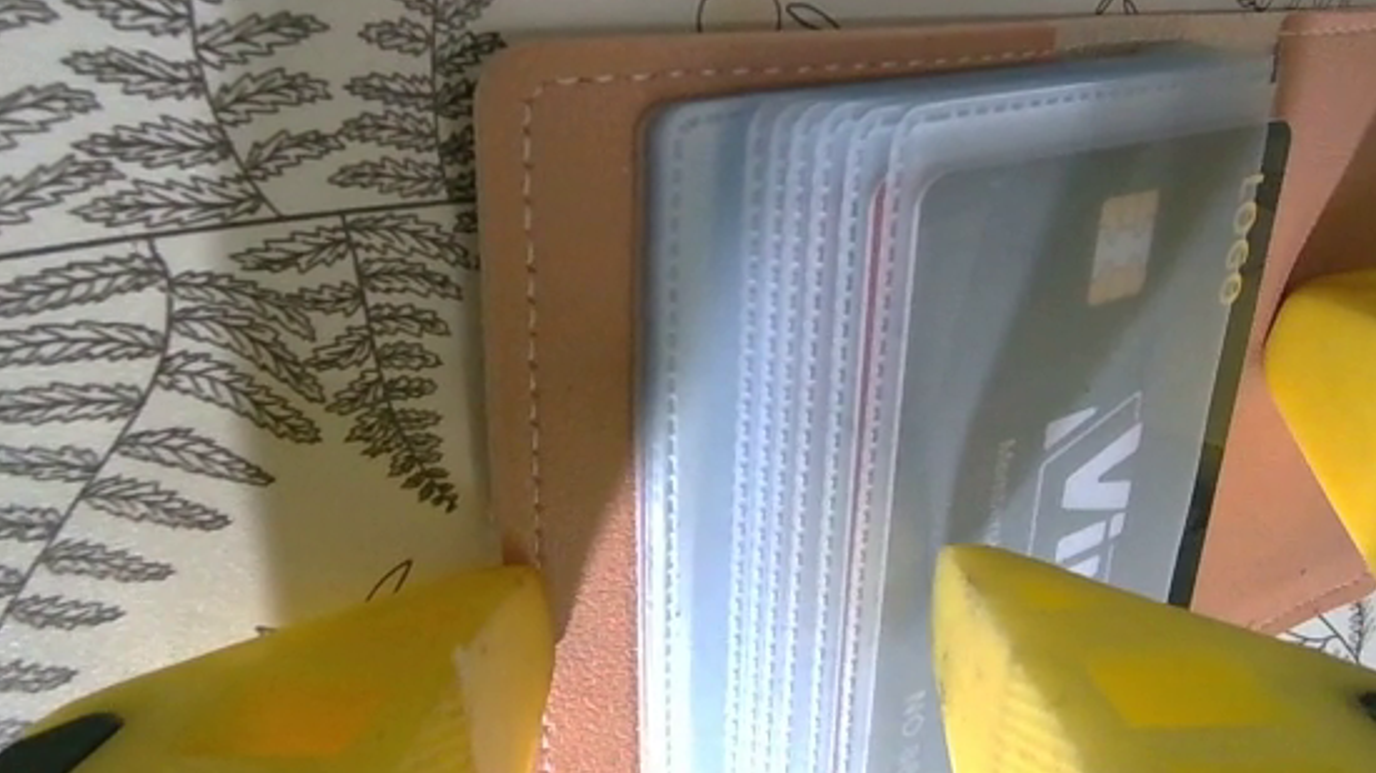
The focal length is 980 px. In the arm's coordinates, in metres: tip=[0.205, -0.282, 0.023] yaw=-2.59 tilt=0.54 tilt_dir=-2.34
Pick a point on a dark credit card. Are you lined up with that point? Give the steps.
Dark credit card: pixel (1084, 368)
Spot straight below the gripper: (731, 599)
Gap right in the image ≈ 0.037 m
Gap up in the image ≈ 0.018 m
Image right, in the arm's axes = (cos(yaw), sin(yaw)) = (cos(-2.59), sin(-2.59)) = (-0.852, -0.524)
Image up, in the arm's axes = (-sin(yaw), cos(yaw)) = (0.524, -0.852)
Move = gap right × image right + gap up × image up = 0.037 × (-0.852, -0.524) + 0.018 × (0.524, -0.852) = (-0.022, -0.035) m
New position = tip + move = (0.205, -0.282) + (-0.022, -0.035) = (0.183, -0.317) m
Length of the move = √((-0.022)² + (-0.035)²) = 0.041 m
Lined up (within 0.02 m)? 0.041 ≥ 0.02, so no
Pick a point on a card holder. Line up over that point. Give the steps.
Card holder: pixel (581, 391)
Spot straight below the gripper: (731, 599)
Gap right in the image ≈ -0.011 m
Gap up in the image ≈ 0.022 m
Image right, in the arm's axes = (cos(yaw), sin(yaw)) = (cos(-2.59), sin(-2.59)) = (-0.852, -0.524)
Image up, in the arm's axes = (-sin(yaw), cos(yaw)) = (0.524, -0.852)
Move = gap right × image right + gap up × image up = -0.011 × (-0.852, -0.524) + 0.022 × (0.524, -0.852) = (0.021, -0.013) m
New position = tip + move = (0.205, -0.282) + (0.021, -0.013) = (0.226, -0.295) m
Length of the move = √(0.021² + (-0.013)²) = 0.025 m
Lined up to begin with (within 0.02 m)? 0.025 ≥ 0.02, so no
